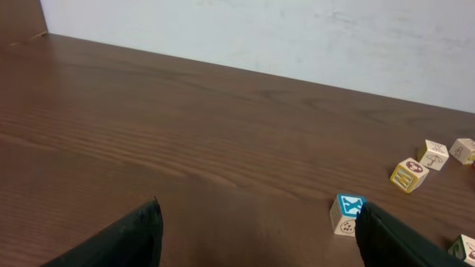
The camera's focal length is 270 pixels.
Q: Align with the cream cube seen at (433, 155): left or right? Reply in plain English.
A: To reach the cream cube seen at (433, 155), the hand has to go right.
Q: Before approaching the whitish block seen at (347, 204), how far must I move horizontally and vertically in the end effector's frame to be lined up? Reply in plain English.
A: To line the gripper up with the whitish block seen at (347, 204) in its own frame, it should move 9.2 cm right and 13.0 cm down.
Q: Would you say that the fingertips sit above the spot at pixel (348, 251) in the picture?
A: Yes.
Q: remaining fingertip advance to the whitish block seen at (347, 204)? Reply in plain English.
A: The fingertips would come level with the whitish block seen at (347, 204) after a forward move of 14.4 cm.
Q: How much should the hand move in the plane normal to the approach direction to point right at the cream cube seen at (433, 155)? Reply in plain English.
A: The in-plane displacement from the gripper axis to the cream cube seen at (433, 155) amounts to 25.4 cm right and 14.7 cm down.
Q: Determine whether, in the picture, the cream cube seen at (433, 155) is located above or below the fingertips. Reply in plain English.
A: The cream cube seen at (433, 155) appears above the fingertips in the picture.
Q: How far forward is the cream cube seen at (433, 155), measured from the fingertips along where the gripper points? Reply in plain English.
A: The forward offset of the cream cube seen at (433, 155) from the gripper's fingertips along the tool axis is 25.9 cm.
